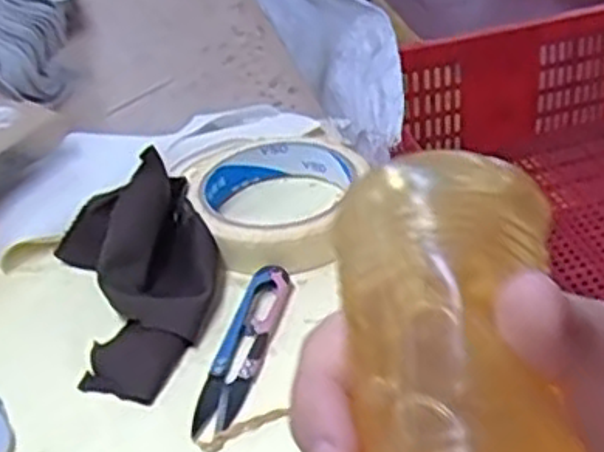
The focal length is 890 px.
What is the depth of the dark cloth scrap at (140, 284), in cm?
42.6
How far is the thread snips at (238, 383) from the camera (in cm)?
39.8
